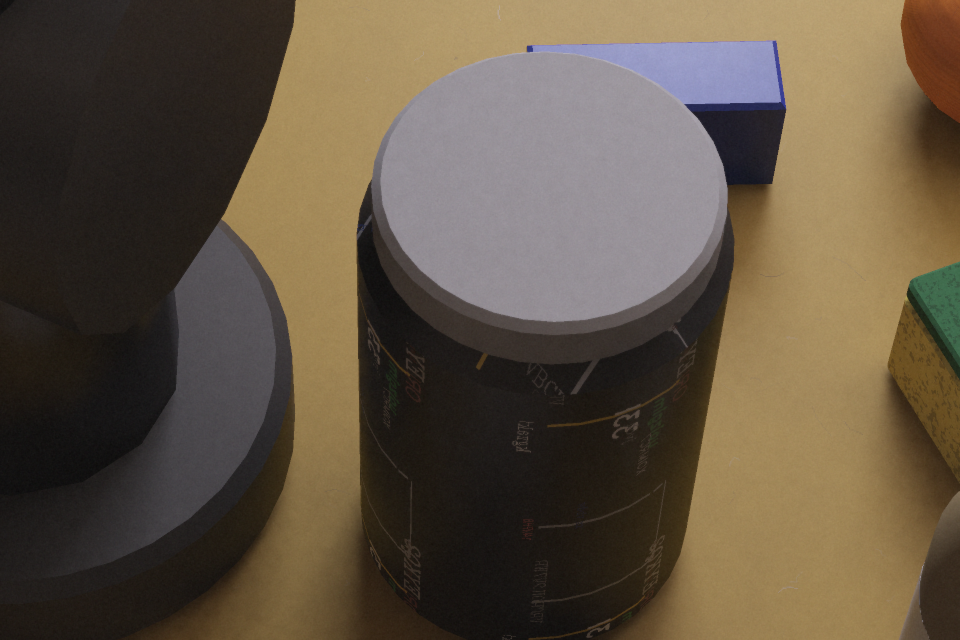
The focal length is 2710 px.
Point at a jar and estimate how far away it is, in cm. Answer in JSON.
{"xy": [537, 343], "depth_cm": 57.1}
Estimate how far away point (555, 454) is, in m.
0.601
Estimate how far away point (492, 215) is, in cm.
58.3
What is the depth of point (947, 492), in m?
0.713
